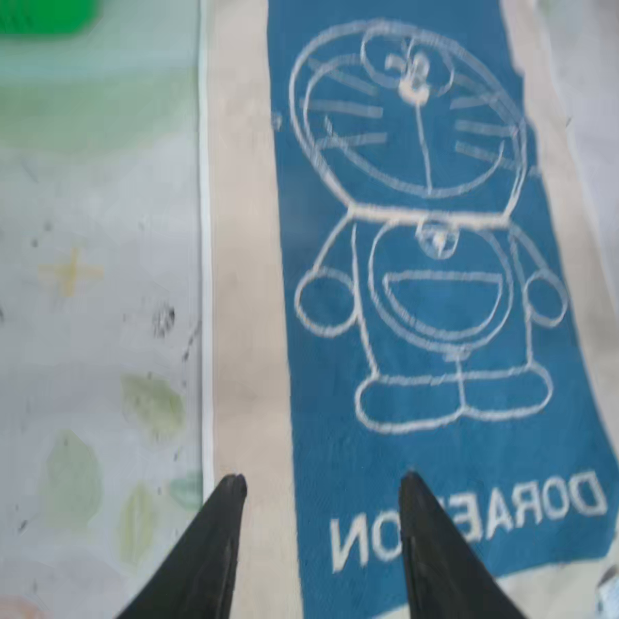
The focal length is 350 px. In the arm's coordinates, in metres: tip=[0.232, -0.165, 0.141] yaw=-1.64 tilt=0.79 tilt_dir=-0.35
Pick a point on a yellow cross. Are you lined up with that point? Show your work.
Yellow cross: pixel (68, 272)
Where the gripper would land, going straight down: (260, 448)
Offset right in the picture ~ -0.119 m
Offset up in the picture ~ 0.095 m
Picture right, in the arm's axes = (cos(yaw), sin(yaw)) = (cos(-1.64), sin(-1.64)) = (-0.069, -0.998)
Picture up, in the arm's axes = (-sin(yaw), cos(yaw)) = (0.998, -0.069)
Move = offset right * picture right + offset up * picture up = -0.119 * (-0.069, -0.998) + 0.095 * (0.998, -0.069) = (0.103, 0.112) m
Target = tip + move = (0.232, -0.165) + (0.103, 0.112) = (0.335, -0.053) m
Distance to move = sqrt(0.103**2 + 0.112**2) = 0.152 m
Lined up (within 0.02 m)? 0.152 >= 0.02, so no
